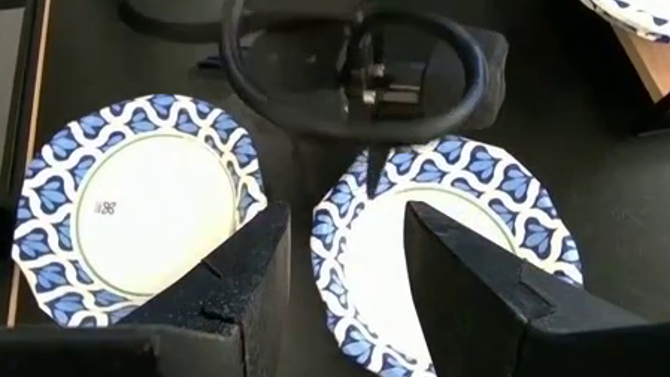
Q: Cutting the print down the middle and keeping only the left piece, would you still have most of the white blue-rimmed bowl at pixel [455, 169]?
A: no
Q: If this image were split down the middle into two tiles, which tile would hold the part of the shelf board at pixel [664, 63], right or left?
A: right
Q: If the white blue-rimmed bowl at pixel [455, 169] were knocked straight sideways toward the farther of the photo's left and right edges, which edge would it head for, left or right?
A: left
